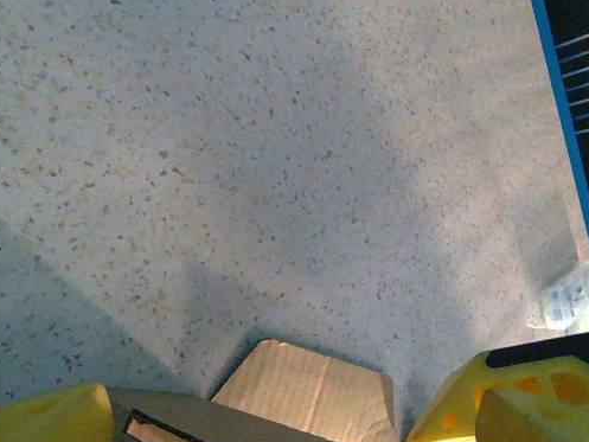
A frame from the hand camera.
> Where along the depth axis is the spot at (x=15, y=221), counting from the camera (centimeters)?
17.0 cm
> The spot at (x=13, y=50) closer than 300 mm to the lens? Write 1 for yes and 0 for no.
1
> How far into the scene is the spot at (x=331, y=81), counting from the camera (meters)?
0.295 m
